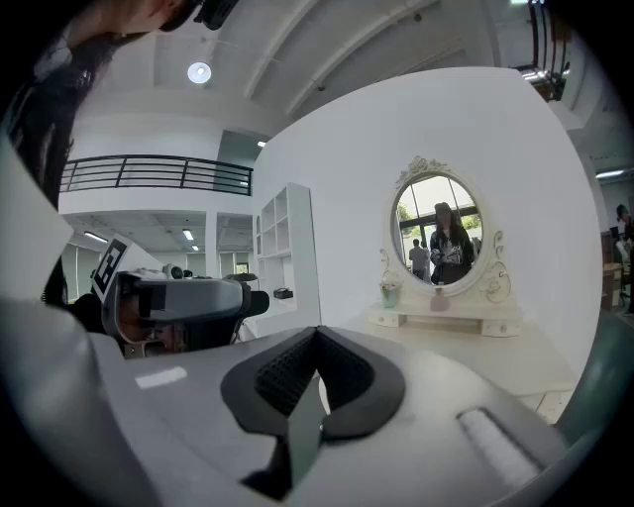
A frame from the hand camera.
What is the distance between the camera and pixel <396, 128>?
Pixel <396, 128> sits about 68.7 centimetres away.

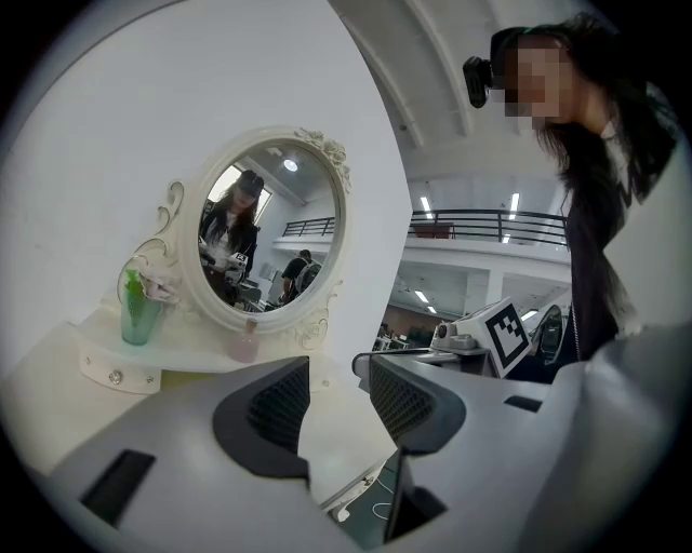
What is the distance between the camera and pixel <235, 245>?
Pixel <235, 245> sits about 38.2 centimetres away.

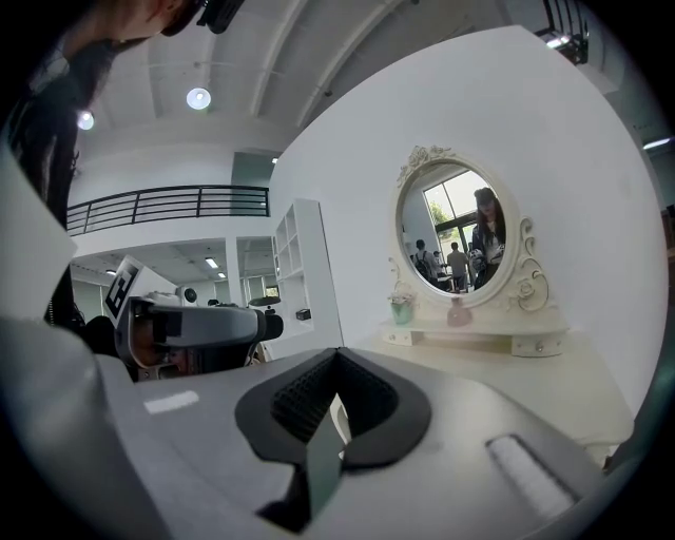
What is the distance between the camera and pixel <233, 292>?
Pixel <233, 292> sits about 261.2 centimetres away.

